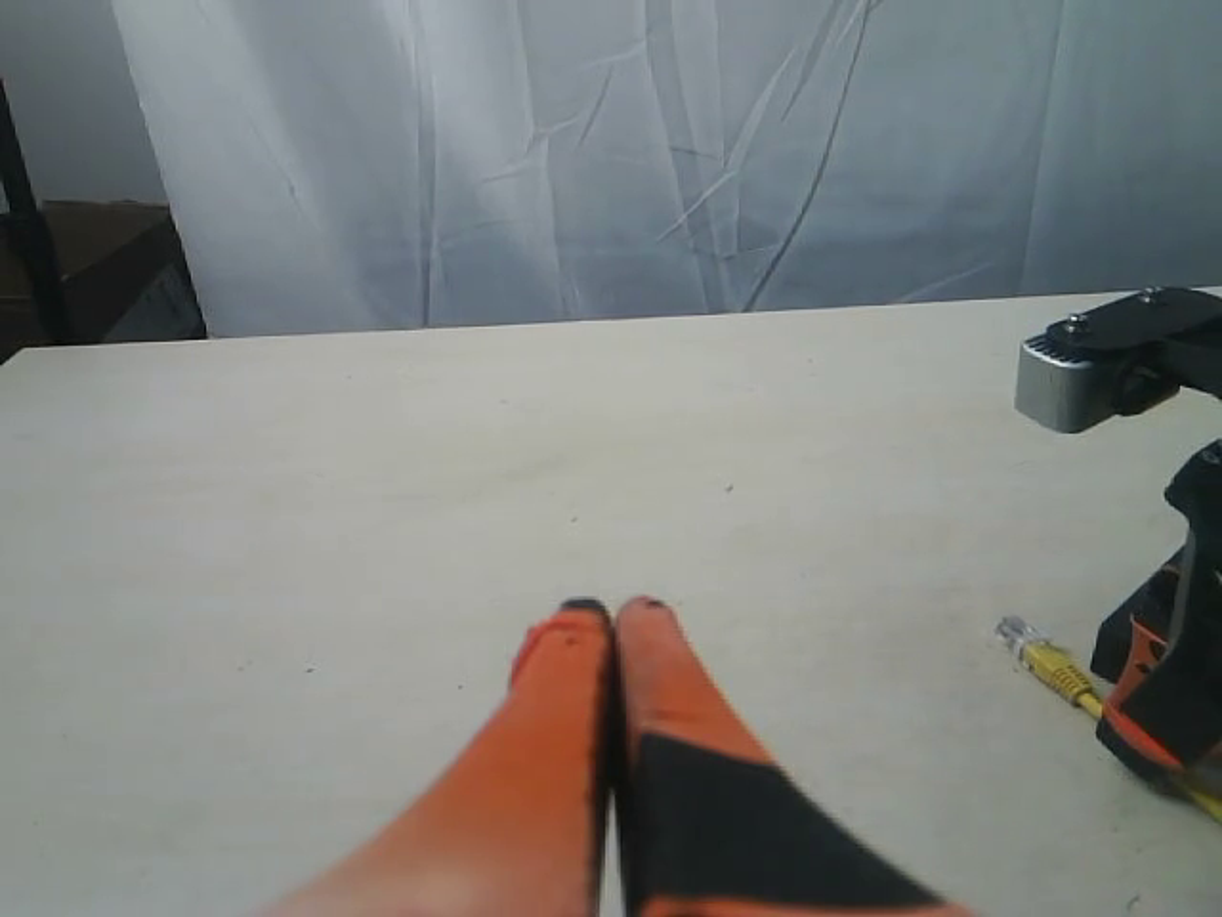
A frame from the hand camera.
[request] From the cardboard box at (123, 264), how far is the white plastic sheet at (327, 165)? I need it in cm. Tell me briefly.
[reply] It comes to 25.1 cm.
